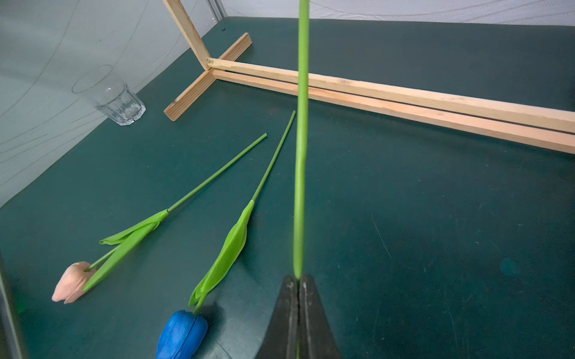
Would you say the spot at pixel 530,153 is behind the spot at pixel 503,45, depth-wise, from the camera's view? True or false?
Answer: false
If I drew a straight line from the spot at pixel 503,45 to the spot at pixel 530,153, how long would it be?
Answer: 217 millimetres
From the camera, how far is the spot at pixel 468,211?
Answer: 209 millimetres
Pick the nearer of the spot at pixel 389,158 and the spot at pixel 243,275.
Answer: the spot at pixel 243,275
For this image, determine the depth of the spot at pixel 81,205.
Answer: 347 millimetres
does the spot at pixel 518,192 sit further than 100 millimetres away from the lens
True or false?
Answer: true
Estimate, in the real 3D scene, the distance from the spot at pixel 518,192 to the spot at pixel 389,158.
Answer: 127 millimetres
